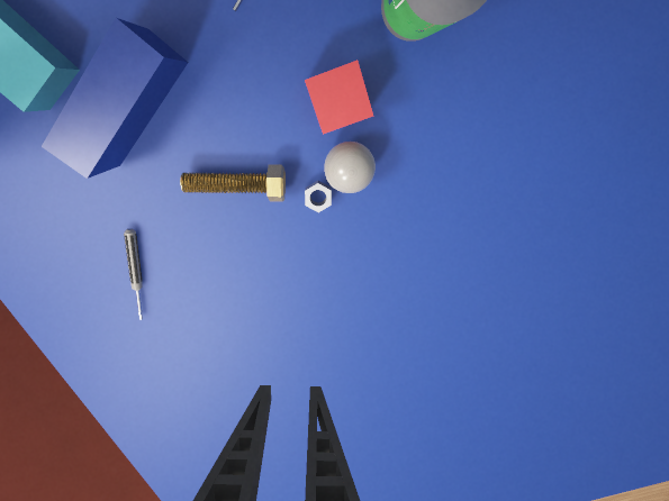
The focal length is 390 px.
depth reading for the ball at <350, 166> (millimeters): 342
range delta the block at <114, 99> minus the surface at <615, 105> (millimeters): -72
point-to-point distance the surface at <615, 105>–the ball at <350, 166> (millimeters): 260
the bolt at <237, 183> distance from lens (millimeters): 369
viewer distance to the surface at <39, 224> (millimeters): 400
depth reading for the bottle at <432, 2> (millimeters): 234
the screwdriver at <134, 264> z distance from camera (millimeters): 409
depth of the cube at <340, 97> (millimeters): 322
